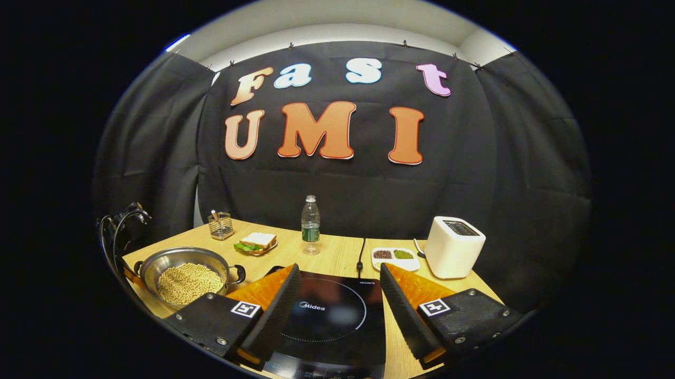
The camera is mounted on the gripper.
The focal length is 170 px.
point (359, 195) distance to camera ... 74.4 centimeters.
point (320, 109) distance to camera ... 69.8 centimeters.
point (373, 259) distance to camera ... 49.3 centimeters.
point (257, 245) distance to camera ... 50.8 centimeters.
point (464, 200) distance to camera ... 65.5 centimeters.
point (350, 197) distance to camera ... 75.2 centimeters.
